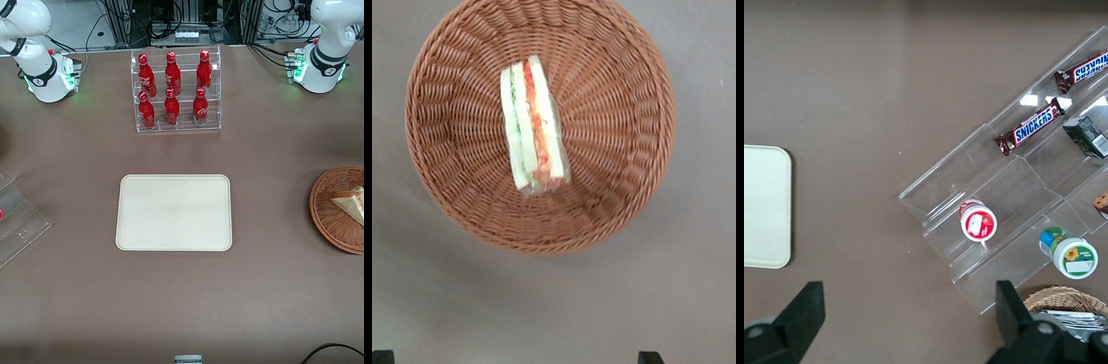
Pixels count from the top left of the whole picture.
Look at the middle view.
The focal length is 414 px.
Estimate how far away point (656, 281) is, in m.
0.562
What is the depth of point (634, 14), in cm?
44.9
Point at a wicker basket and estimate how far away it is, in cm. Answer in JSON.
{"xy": [621, 167], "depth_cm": 49.7}
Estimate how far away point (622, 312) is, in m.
0.583
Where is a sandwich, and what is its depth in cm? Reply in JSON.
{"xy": [530, 126], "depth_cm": 40.6}
